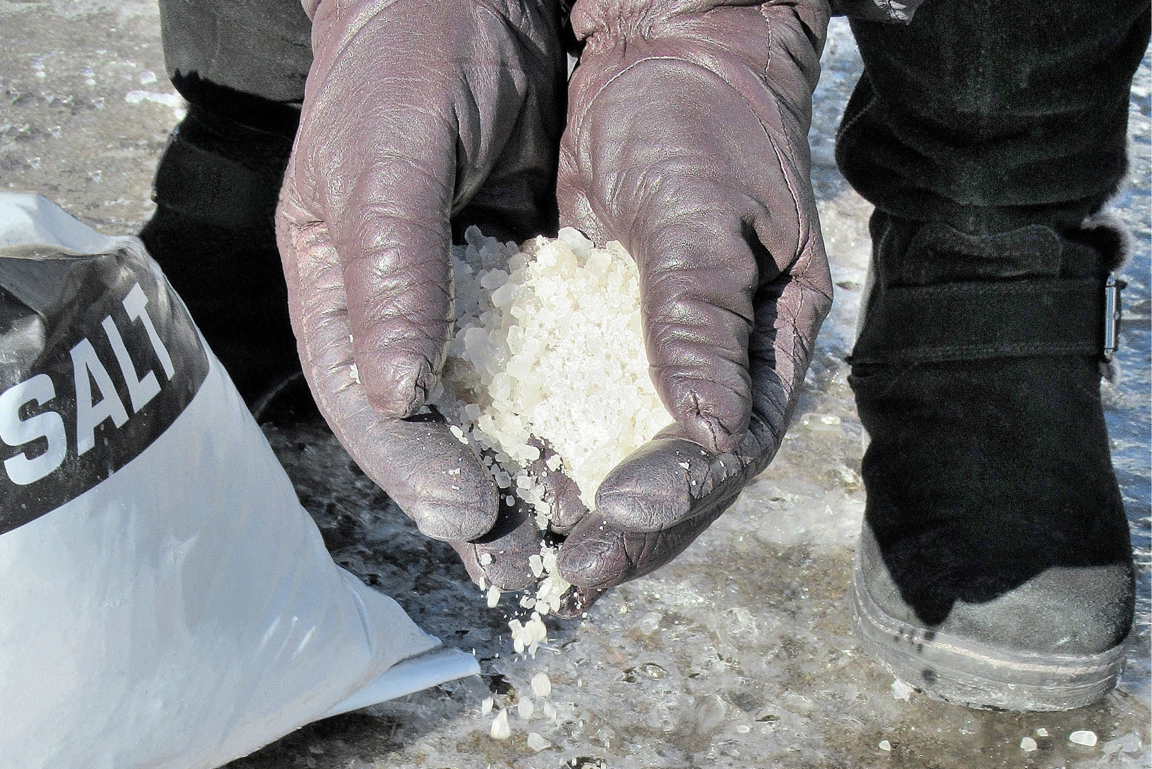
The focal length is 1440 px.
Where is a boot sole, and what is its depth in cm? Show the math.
Location: (982, 666)
Edges: (860, 636), (1106, 693)
Size in pixels = sqrt((1106 - 860)^2 + (693 - 636)^2) = 253 px
Physical size: about 10.5 cm
Distance = focal length * physical size / size in pixels = 1440 * 10.5 / 253 = 59.8 cm
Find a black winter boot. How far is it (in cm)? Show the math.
Location: (991, 467)
Edges: (974, 236), (1005, 706)
Size in pixels = sqrt((1005 - 974)^2 + (706 - 236)^2) = 471 px
Physical size: about 20.2 cm
Distance = focal length * physical size / size in pixels = 1440 * 20.2 / 471 = 61.8 cm
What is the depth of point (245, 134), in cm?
69.1
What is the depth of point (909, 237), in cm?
64.3
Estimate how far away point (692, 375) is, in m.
0.461
